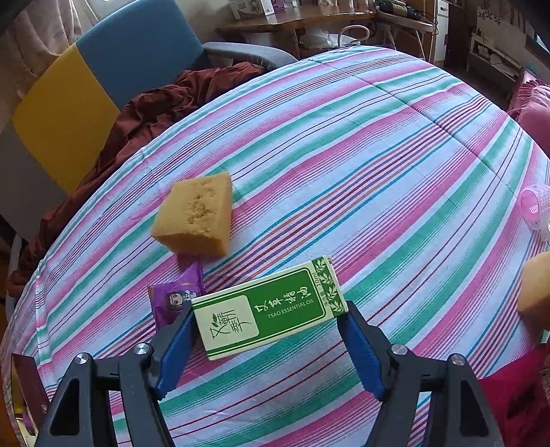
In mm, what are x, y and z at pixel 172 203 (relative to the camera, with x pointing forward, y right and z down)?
(181, -89, -19)

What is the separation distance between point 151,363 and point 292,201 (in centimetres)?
15.9

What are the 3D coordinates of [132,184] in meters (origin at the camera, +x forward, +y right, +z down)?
(0.263, -0.196, -0.057)

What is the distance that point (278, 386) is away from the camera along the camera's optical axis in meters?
0.122

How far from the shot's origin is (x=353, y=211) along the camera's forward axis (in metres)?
0.176

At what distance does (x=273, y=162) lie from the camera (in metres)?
0.222

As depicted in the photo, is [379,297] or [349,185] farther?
[349,185]

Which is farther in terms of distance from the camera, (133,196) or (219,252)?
(133,196)

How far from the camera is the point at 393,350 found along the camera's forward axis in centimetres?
6.6

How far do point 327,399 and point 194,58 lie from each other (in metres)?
0.936

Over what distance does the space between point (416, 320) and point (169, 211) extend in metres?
0.209

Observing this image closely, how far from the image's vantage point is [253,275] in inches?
6.58

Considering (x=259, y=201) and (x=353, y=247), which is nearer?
(x=353, y=247)

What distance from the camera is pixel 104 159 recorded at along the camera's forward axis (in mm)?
391

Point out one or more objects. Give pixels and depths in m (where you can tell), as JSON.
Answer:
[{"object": "pink hair roller", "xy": [538, 206]}, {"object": "purple snack packet", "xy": [177, 298], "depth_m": 0.141}, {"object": "green essential oil box", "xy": [271, 309], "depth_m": 0.095}, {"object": "yellow sponge", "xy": [196, 216], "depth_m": 0.169}]

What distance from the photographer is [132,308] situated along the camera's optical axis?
175 millimetres

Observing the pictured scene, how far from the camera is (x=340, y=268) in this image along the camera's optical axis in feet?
0.512

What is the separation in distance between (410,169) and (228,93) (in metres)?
0.296
